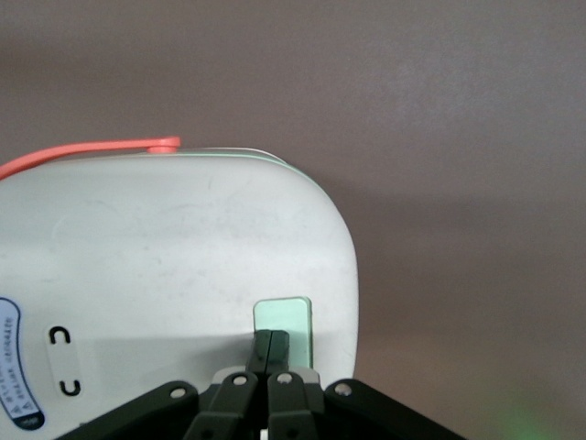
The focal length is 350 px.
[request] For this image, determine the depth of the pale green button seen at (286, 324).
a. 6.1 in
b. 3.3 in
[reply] a
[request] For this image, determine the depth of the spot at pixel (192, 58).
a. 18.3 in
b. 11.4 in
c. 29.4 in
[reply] b
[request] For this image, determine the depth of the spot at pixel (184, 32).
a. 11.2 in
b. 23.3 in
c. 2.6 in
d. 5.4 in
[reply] a
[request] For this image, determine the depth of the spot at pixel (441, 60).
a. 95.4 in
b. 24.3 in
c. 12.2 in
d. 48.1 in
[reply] c
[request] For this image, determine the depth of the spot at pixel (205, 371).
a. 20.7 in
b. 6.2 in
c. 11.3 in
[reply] b
